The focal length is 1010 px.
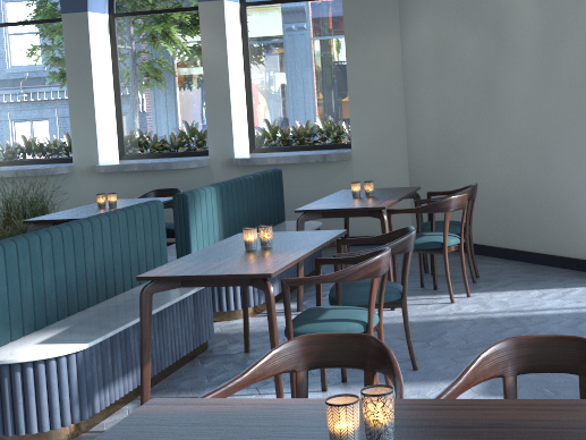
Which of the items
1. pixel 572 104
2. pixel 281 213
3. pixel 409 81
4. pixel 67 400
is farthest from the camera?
pixel 409 81

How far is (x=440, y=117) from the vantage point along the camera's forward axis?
973 cm

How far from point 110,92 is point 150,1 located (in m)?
1.13

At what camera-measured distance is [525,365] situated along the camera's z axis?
3.07 metres

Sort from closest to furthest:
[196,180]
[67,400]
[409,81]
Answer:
1. [67,400]
2. [409,81]
3. [196,180]

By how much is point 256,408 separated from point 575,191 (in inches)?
237

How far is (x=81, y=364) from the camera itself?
16.5 feet

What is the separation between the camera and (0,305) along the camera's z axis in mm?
5111

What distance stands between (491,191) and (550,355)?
6.24 m

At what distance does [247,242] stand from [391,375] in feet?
8.49

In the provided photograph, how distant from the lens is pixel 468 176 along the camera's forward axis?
9.45 meters

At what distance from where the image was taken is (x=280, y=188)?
30.5 ft

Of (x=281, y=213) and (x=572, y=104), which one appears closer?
(x=572, y=104)

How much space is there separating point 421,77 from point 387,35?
63 centimetres

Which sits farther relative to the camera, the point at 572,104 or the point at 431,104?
the point at 431,104

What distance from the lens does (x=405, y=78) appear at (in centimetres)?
1019

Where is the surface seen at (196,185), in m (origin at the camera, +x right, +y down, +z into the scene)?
(-1.04, -0.38, 11.06)

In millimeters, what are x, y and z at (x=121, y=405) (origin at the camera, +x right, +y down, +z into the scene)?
(-894, 970, 5500)

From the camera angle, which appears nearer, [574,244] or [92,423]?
[92,423]

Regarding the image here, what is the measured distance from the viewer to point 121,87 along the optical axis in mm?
11716

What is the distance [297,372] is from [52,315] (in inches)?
101

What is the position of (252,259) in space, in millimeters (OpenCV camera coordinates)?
(-208, 200, 5285)

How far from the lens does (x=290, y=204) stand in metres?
10.8
